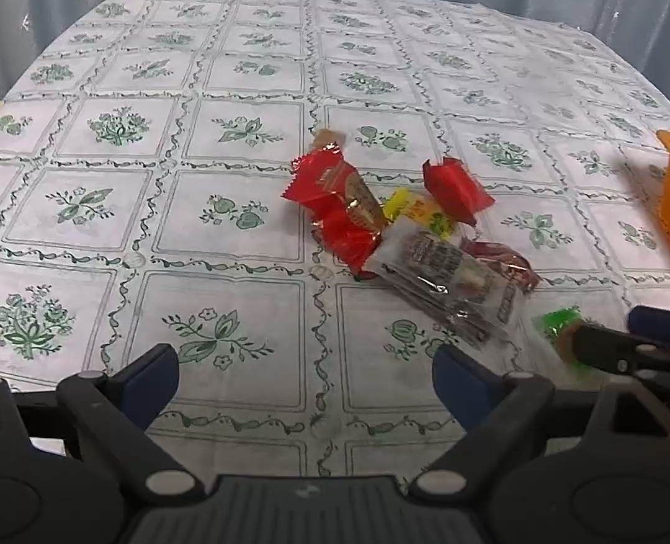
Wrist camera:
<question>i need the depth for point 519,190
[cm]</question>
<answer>32.6 centimeters</answer>
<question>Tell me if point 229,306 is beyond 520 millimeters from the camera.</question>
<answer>no</answer>
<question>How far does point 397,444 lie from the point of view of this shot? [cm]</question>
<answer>19.5 centimeters</answer>
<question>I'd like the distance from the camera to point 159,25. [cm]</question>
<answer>44.9 centimeters</answer>
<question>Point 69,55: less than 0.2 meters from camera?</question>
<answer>no</answer>
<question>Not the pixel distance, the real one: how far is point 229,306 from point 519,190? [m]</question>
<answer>0.228 meters</answer>
